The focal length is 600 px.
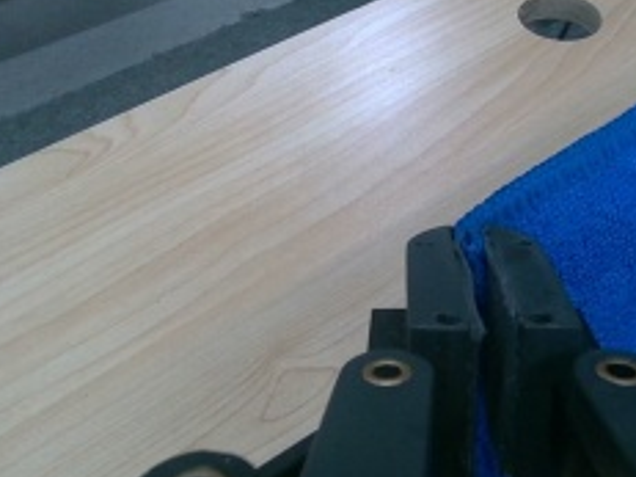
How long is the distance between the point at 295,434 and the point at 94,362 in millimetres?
83

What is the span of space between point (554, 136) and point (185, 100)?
190mm

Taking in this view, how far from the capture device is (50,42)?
4.677 feet

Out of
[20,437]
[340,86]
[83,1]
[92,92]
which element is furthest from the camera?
[83,1]

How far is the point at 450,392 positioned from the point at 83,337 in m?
0.20

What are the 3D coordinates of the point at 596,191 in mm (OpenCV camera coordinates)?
(56, -9, 114)

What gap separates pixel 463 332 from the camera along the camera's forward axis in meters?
0.08

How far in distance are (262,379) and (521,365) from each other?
159mm

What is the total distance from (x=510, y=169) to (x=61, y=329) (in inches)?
7.87

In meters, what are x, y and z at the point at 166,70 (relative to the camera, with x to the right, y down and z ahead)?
(-0.311, -0.353, 1.319)

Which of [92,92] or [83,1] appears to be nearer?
[92,92]

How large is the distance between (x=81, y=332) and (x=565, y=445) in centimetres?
21.3

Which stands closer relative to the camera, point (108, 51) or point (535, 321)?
point (535, 321)

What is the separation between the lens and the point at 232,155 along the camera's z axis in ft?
0.97

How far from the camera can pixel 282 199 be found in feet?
0.90

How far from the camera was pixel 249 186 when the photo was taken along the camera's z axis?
0.28 meters

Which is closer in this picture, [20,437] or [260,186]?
[20,437]

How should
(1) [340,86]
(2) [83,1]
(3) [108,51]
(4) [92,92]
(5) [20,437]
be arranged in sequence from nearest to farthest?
(5) [20,437]
(1) [340,86]
(4) [92,92]
(3) [108,51]
(2) [83,1]

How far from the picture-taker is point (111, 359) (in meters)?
0.24

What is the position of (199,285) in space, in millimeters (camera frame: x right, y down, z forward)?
(-47, 19, 252)

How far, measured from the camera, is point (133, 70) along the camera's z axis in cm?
133.0

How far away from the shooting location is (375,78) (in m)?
0.32

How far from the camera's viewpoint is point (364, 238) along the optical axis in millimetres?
255
